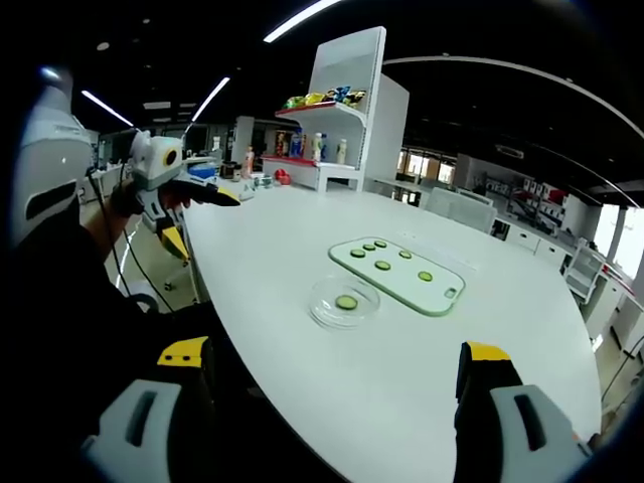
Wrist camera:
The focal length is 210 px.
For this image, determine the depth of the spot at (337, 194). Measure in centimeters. approximately 119.5 centimeters
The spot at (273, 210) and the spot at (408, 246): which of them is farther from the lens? the spot at (273, 210)
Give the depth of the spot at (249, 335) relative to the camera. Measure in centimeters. approximately 23.2 centimeters
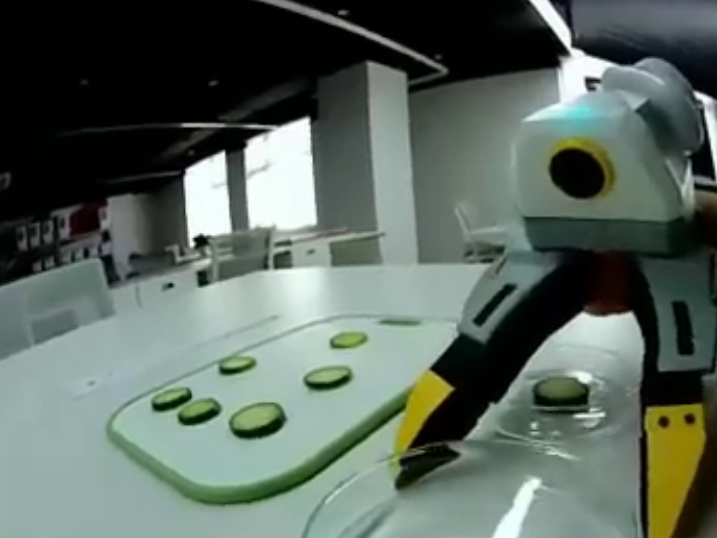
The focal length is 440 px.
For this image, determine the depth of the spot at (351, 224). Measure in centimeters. approximately 476.9 centimeters
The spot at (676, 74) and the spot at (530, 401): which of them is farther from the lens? the spot at (530, 401)
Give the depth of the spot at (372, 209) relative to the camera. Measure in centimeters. approximately 457.2 centimeters
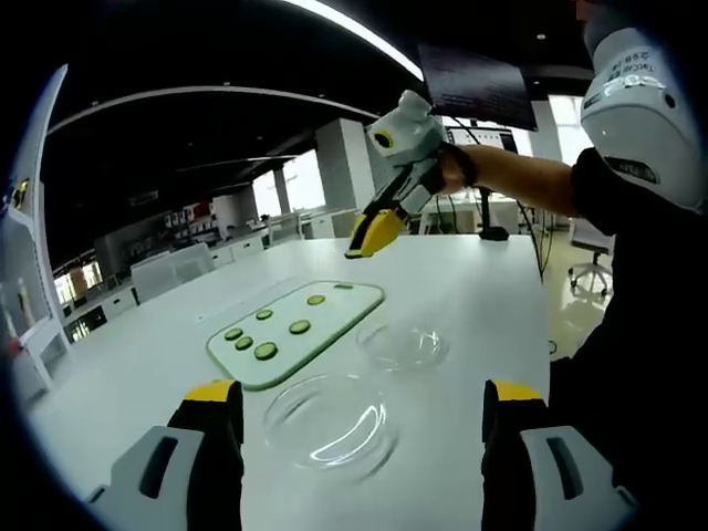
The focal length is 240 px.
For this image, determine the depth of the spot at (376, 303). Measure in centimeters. approximately 38.4 centimeters
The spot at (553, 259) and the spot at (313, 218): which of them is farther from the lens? the spot at (313, 218)
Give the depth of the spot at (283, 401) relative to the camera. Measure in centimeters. approximately 20.5 centimeters
